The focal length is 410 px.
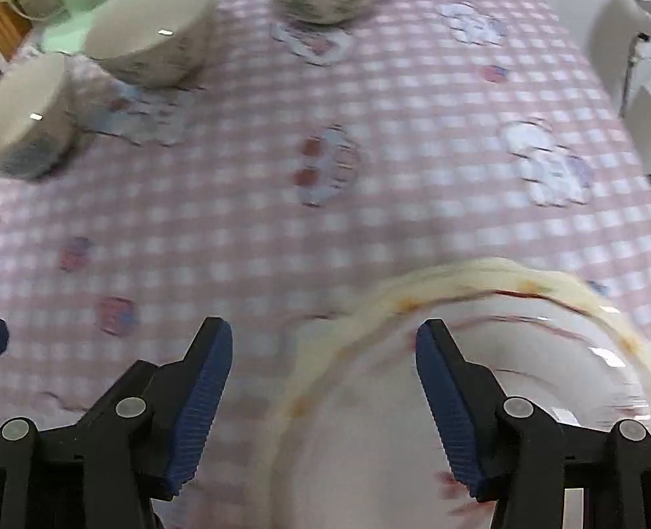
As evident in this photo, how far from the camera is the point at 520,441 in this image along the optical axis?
6.9 cm

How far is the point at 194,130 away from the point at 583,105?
0.33 m

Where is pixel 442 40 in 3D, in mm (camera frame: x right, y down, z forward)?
(107, -200, 318)

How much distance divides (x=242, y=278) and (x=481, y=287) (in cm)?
13.8

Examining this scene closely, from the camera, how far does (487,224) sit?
243mm

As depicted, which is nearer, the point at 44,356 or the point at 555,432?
the point at 555,432

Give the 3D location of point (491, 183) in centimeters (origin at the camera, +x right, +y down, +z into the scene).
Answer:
(11.2, -5.3, 25.5)

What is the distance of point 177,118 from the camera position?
1.002 ft

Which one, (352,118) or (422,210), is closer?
(422,210)

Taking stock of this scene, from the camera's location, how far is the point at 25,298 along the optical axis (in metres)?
0.25

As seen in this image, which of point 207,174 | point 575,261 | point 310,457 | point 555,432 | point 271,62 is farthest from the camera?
point 271,62

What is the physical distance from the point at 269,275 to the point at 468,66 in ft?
0.79

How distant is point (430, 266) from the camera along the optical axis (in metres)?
0.24

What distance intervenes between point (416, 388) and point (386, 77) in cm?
24.2

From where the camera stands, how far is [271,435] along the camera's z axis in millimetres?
170

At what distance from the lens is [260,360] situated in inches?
8.80

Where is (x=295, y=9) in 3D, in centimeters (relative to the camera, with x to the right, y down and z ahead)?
(-2.5, -21.4, 29.5)

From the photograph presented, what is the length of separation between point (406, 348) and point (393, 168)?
138mm

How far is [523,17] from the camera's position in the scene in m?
0.33

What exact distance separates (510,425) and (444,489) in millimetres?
117

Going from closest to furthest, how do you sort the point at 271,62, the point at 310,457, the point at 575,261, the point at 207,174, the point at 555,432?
the point at 555,432, the point at 310,457, the point at 575,261, the point at 207,174, the point at 271,62

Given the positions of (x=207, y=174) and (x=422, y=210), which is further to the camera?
(x=207, y=174)

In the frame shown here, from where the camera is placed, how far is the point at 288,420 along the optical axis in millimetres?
169
